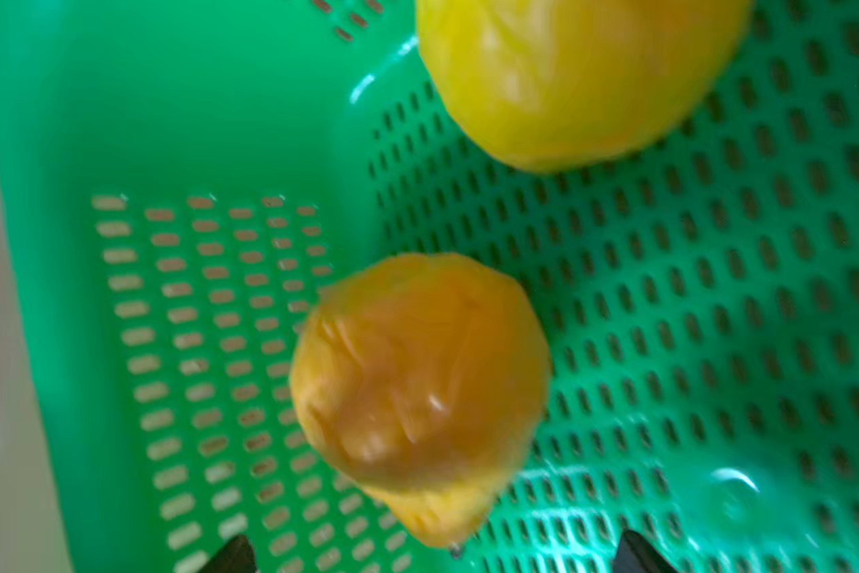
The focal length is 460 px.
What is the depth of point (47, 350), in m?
0.117
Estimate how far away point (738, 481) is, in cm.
11.6
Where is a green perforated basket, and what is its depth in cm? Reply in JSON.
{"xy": [813, 290], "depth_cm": 10.4}
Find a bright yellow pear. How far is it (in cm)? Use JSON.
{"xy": [583, 8], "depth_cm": 7.8}
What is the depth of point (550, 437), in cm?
14.3
